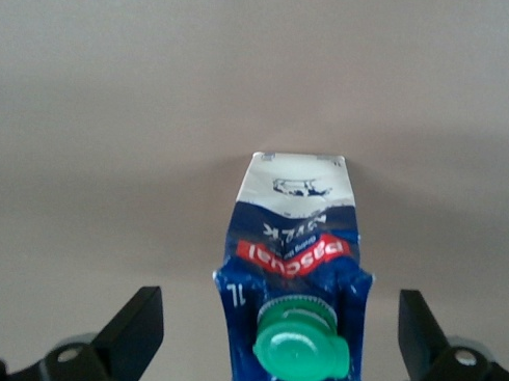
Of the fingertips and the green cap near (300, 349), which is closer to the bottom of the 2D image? the green cap near (300, 349)
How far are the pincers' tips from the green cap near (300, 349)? 2.3 centimetres
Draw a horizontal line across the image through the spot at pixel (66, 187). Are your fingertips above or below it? below
